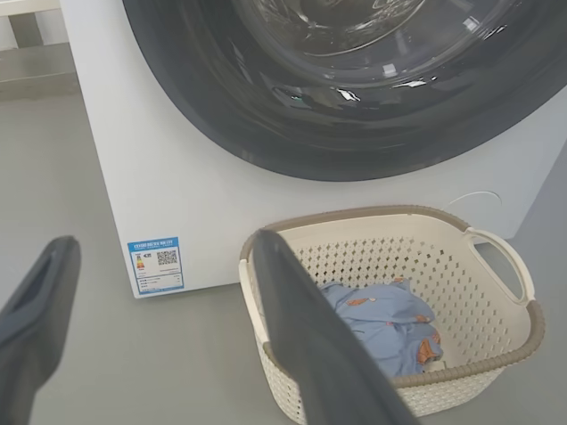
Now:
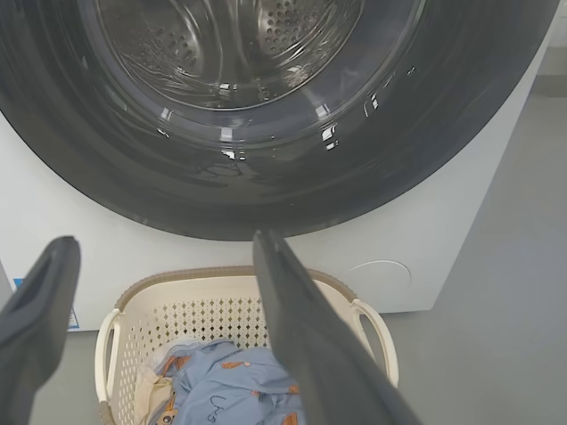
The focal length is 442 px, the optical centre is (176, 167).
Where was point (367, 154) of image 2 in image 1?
[492, 84]
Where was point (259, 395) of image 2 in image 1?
[394, 325]
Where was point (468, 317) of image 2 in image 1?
[544, 240]
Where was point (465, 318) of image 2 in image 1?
[542, 241]
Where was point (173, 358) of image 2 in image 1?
hidden
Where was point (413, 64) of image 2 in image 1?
out of view
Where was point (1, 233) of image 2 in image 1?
[121, 200]
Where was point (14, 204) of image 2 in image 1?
[139, 168]
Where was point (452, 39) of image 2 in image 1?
out of view
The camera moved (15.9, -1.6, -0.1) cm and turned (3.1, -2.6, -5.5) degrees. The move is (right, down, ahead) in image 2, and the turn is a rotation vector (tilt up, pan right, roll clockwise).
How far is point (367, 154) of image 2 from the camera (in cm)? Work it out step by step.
Match in image 1: (492, 84)
Lens distortion: too large to triangulate
Depth ≈ 43.0 cm
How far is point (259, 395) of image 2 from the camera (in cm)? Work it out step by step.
Match in image 1: (394, 325)
Lens distortion: small
Corrected for the turn = (394, 325) rotated by (-3.1, 2.6, 5.5) degrees = (407, 379)
Shift in x = 407 - 259 = 148 px
Pixels from centre = 407 - 176 = 231 px
Depth = (focal length × move right - pixels from centre × move ahead) / shift = (442 × 15.9 - 231 × (-0.1)) / 148 = (7027.8 - (-23.1)) / 148 = 7050.9 / 148 = 47.6 cm
